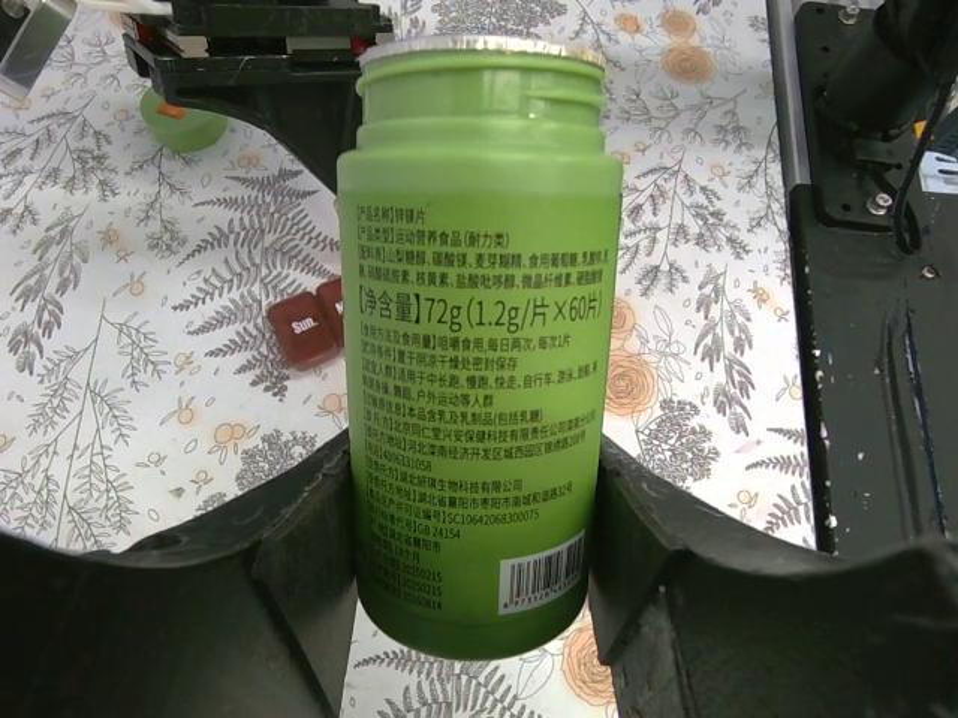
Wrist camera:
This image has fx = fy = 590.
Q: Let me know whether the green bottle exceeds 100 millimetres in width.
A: no
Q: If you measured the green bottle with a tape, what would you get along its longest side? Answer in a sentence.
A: Taking its longest dimension, the green bottle measures about 102 millimetres.
